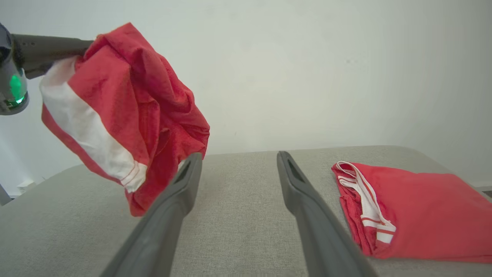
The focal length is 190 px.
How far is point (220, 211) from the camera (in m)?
0.308
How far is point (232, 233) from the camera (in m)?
0.268
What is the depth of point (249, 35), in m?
0.559
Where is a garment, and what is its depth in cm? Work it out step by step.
Position in the image: (127, 112)
Edges: (79, 158), (172, 69)
Span in the image = sqrt((172 - 79)^2 + (158 - 69)^2) = 129 px
Actual span ≈ 12.7 cm
Depth = focal length * actual span / span in the image = 190 * 12.7 / 129 = 18.7 cm
